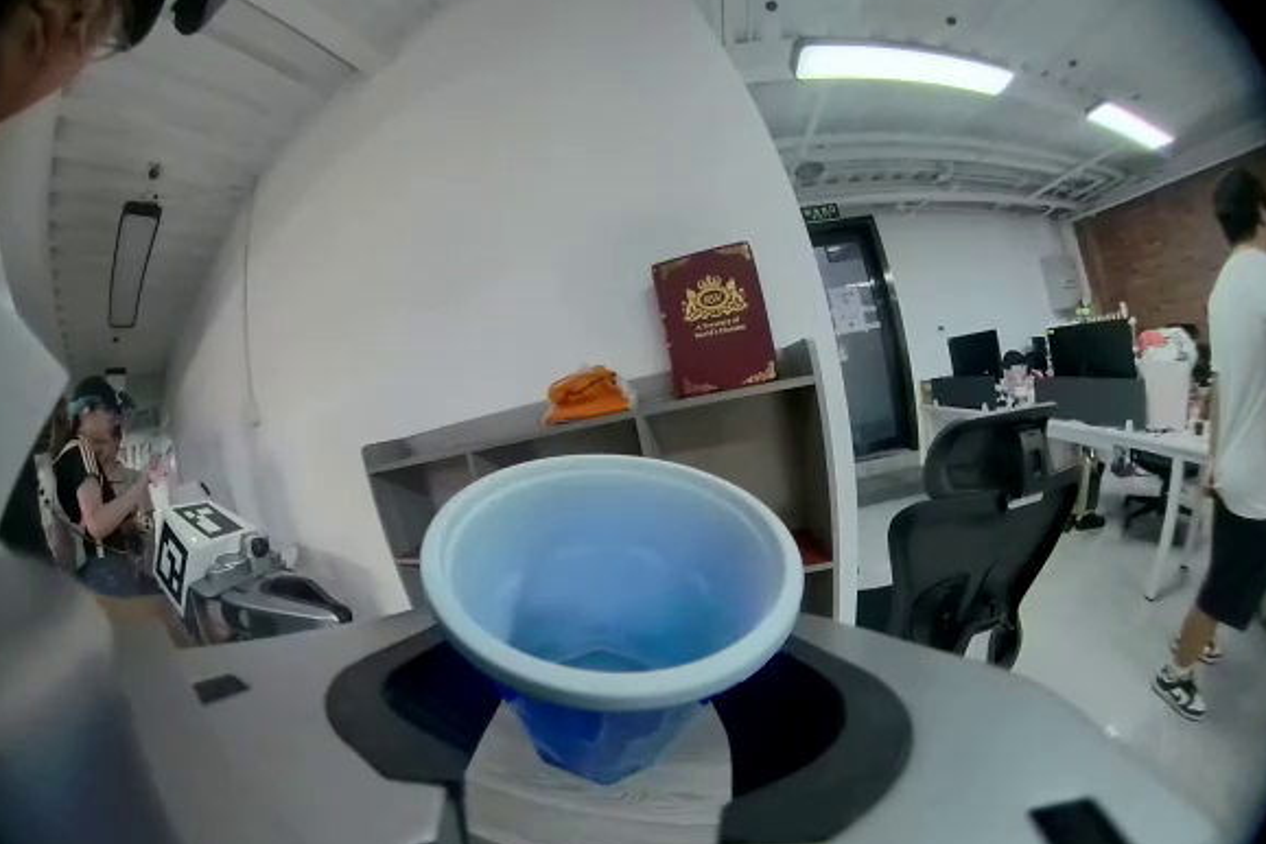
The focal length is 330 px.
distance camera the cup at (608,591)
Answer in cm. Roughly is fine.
10 cm
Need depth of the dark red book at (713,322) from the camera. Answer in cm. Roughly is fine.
48 cm
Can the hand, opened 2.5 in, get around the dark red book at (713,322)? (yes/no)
no
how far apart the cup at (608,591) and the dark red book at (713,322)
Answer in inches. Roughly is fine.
19 in
